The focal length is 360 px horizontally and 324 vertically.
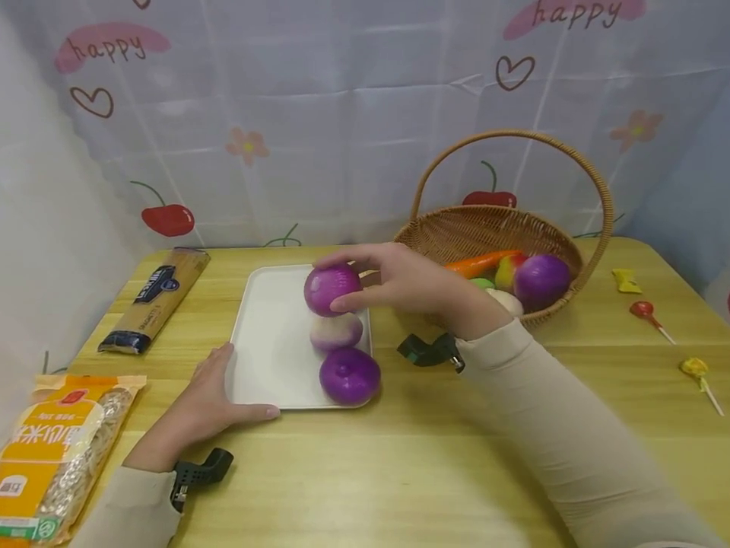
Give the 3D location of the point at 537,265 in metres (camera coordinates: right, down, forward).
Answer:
(0.230, -0.012, 0.508)

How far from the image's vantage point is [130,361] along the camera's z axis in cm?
53.8

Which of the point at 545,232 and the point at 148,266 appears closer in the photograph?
the point at 545,232

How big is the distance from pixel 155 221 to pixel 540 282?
2.240 ft

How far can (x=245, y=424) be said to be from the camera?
45.9 cm

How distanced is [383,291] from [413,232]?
0.848 feet

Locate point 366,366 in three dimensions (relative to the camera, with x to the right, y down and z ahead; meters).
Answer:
(0.001, 0.132, 0.472)

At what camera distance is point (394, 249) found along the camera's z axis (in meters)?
0.384

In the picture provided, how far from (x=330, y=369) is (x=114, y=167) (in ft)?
1.757

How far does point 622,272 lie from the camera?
66.0cm

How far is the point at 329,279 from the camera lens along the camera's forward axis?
0.411 meters

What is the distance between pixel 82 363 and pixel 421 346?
53.0cm

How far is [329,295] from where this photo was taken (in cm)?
40.8

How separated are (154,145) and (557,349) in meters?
0.730

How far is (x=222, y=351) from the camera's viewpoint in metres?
0.514

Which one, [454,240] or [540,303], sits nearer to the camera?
[540,303]

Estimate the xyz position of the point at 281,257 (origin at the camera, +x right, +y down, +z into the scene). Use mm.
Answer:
(-174, -38, 739)

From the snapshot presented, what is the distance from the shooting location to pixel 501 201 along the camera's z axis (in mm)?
681

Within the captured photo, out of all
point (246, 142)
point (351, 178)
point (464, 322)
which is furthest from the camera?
point (351, 178)

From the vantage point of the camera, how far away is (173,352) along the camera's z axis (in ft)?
1.824

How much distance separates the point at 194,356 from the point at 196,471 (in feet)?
0.710

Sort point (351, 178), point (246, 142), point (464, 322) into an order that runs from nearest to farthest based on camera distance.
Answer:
point (464, 322) → point (246, 142) → point (351, 178)

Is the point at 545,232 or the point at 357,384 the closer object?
the point at 357,384
